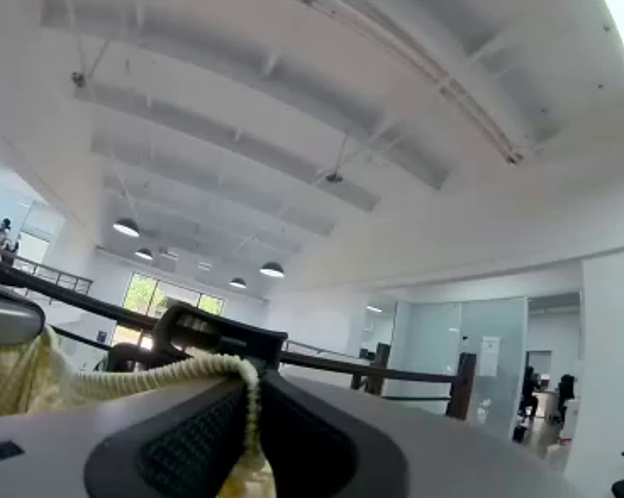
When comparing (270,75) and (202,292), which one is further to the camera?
(202,292)

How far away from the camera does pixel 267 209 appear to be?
5.407 m

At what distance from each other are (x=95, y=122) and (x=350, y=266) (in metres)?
5.790

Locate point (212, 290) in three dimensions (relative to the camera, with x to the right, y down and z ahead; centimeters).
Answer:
(-270.2, 116.2, 659.7)

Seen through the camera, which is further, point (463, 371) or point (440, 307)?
point (440, 307)

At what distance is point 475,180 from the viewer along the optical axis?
3.305m

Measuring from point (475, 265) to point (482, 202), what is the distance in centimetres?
82.1

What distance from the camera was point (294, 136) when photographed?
11.746ft

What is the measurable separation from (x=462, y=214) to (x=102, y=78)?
553.1 cm

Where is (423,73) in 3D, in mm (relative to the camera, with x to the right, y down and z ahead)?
(1098, -1615, 2105)

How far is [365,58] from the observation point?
2247 millimetres

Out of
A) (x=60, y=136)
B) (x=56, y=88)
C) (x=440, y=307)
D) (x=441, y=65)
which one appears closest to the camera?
(x=441, y=65)

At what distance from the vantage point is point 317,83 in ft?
8.683

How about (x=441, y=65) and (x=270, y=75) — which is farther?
(x=270, y=75)

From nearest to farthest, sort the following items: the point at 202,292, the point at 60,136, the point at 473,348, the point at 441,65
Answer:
the point at 441,65
the point at 60,136
the point at 473,348
the point at 202,292

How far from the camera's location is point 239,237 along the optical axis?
6.673 meters

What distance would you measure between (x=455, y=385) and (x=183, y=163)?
5598mm

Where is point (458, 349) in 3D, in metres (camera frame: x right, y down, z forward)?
(2.954, 1.953, 4.716)

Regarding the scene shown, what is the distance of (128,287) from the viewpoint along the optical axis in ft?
18.275

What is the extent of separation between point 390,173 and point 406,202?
71.4 cm

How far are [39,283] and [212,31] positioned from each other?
2.813m

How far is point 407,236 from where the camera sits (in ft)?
13.865

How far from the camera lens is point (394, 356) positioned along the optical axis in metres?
5.622
